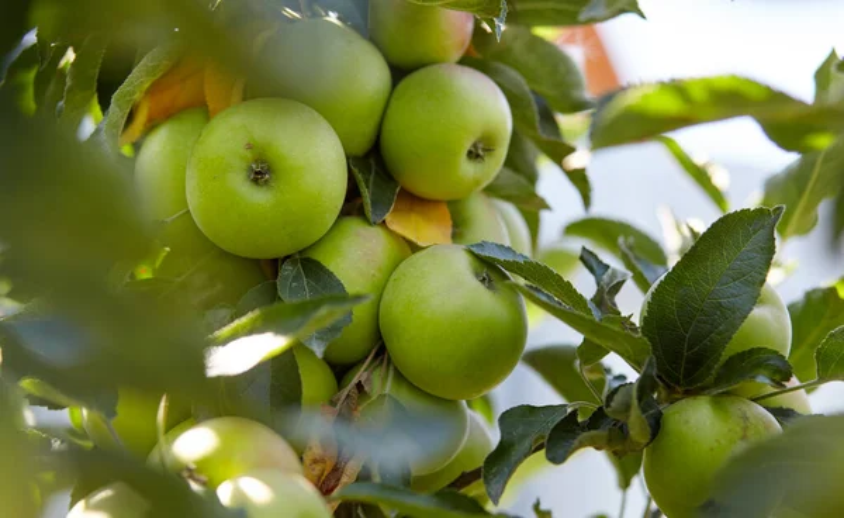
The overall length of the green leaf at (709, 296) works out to 8.2 cm.
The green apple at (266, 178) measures 7.0 cm across.
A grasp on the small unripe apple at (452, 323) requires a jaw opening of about 6.6 cm.
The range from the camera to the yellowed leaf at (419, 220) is 67.2 cm.
